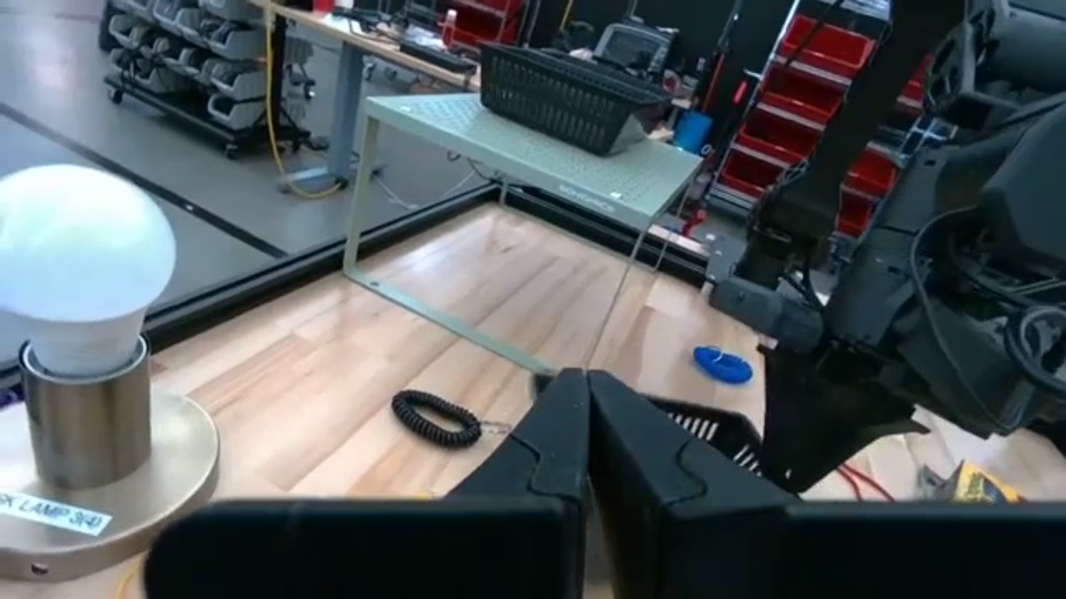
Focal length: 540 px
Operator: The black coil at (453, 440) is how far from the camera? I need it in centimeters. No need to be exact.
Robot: 33 cm or so.
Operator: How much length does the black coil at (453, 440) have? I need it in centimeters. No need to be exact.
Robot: Estimated 6 cm.
